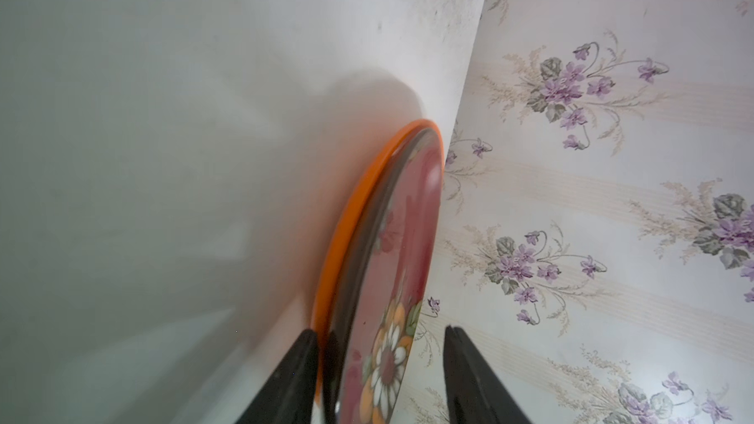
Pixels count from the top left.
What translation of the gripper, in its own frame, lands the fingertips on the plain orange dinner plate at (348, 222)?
left by 1.3 centimetres, then up by 3.2 centimetres, then forward by 2.0 centimetres

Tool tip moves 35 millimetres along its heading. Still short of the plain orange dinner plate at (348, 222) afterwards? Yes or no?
no

